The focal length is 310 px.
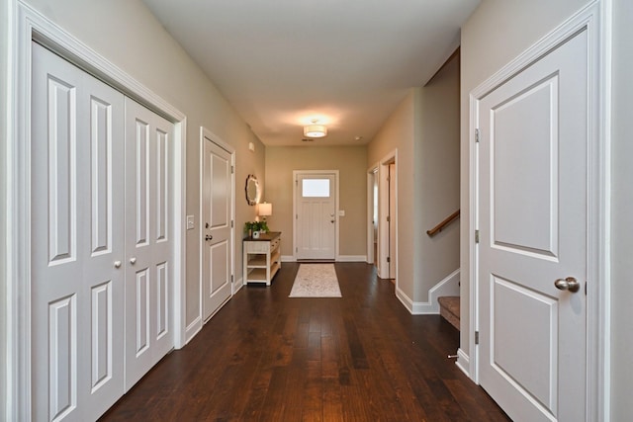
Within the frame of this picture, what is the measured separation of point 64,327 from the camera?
1.46m

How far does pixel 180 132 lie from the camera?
2.57 m

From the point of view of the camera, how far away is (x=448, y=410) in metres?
1.79

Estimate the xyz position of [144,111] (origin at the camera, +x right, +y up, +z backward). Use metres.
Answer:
(-1.19, 0.69, -2.12)

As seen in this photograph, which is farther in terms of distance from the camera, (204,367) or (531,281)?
(204,367)

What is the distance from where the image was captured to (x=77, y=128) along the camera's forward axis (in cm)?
152

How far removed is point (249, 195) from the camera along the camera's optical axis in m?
5.24

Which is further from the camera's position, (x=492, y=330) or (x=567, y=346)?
(x=492, y=330)

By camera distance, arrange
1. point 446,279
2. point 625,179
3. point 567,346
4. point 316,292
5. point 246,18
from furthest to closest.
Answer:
point 316,292 → point 446,279 → point 246,18 → point 567,346 → point 625,179

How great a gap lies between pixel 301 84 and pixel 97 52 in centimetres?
206

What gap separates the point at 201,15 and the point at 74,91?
1.07 m

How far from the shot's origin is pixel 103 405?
5.67 ft

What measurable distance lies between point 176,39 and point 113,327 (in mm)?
2170

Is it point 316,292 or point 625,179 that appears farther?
point 316,292

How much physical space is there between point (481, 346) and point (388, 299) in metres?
1.99

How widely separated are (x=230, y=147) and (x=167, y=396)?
115 inches

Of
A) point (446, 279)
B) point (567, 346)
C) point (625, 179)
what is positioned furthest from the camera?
point (446, 279)

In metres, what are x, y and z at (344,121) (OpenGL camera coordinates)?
(0.44, 1.40, -4.76)

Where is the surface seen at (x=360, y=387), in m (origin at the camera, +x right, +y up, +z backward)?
(0.29, -1.16, -2.01)

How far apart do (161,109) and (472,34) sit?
2292 millimetres

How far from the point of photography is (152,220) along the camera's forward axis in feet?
7.36

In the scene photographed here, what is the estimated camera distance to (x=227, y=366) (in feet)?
7.54

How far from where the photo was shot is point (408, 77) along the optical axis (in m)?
3.17
